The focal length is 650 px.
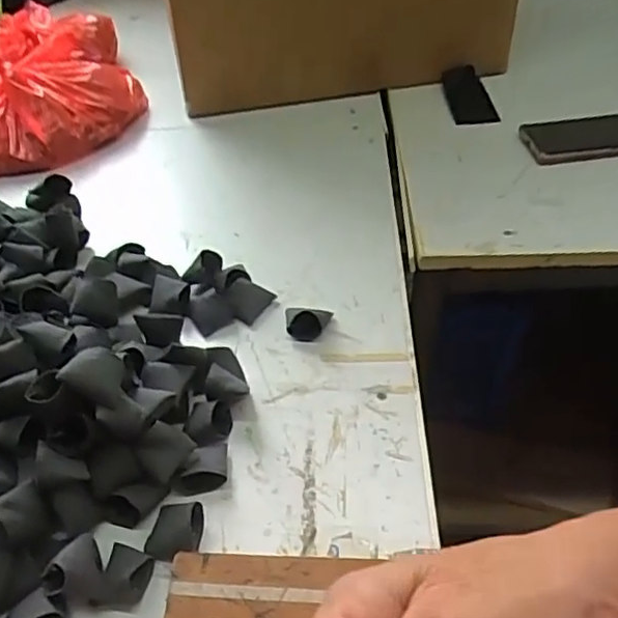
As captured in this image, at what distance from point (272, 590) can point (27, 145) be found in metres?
0.67

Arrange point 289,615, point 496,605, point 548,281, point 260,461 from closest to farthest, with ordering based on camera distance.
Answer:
point 496,605 → point 289,615 → point 260,461 → point 548,281

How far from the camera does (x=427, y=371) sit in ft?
3.60

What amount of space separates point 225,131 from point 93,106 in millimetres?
174

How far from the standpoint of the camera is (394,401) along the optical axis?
0.54 m

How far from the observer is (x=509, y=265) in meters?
0.69

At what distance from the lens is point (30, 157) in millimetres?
827

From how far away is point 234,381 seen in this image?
0.52 m

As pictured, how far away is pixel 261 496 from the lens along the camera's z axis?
47.8 cm

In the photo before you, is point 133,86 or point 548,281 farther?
point 133,86

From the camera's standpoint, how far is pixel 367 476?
491 millimetres

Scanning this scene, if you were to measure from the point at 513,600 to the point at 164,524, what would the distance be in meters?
0.31

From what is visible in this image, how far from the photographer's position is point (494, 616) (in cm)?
19.2

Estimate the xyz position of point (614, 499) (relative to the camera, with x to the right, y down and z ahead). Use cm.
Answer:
(50.6, 32.0, 109.4)

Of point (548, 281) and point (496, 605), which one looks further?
point (548, 281)

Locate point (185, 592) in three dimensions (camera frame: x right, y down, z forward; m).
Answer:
(-0.082, 0.188, 0.408)

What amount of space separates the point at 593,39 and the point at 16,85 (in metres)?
0.79

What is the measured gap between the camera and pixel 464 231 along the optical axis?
2.299 ft

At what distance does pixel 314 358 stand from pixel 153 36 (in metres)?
0.79

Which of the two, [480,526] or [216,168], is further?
[480,526]

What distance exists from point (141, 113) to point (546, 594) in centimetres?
87.6

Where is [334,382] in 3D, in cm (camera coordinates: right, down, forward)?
(2.1, 6.4, 56.1)

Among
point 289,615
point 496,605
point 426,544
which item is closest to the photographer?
point 496,605
